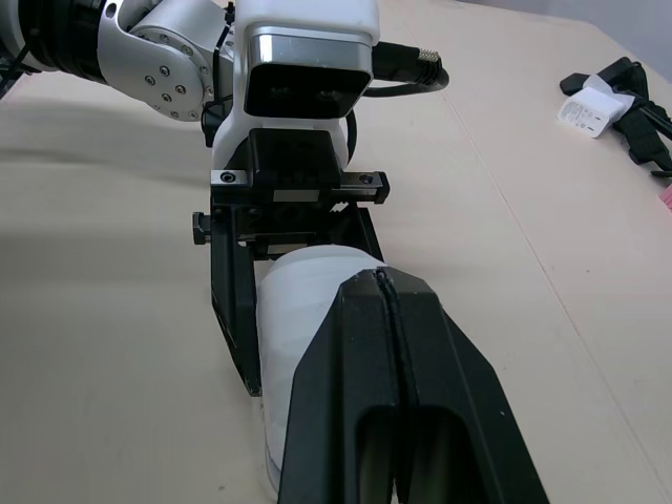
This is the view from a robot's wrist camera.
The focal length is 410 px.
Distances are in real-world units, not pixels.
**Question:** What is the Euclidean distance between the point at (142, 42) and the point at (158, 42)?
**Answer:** ~0.8 centimeters.

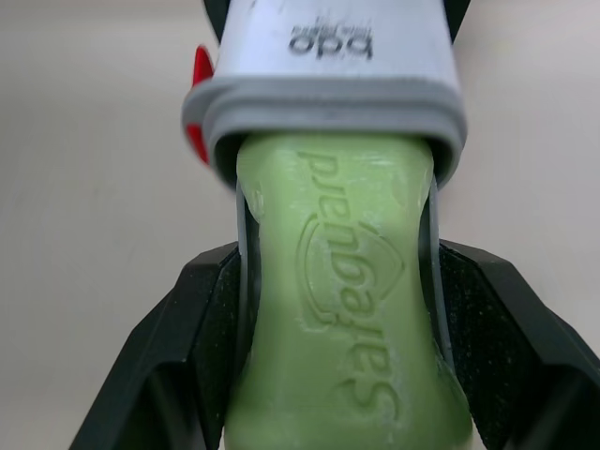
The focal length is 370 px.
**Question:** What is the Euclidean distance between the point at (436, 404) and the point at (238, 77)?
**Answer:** ~7.9 centimeters.

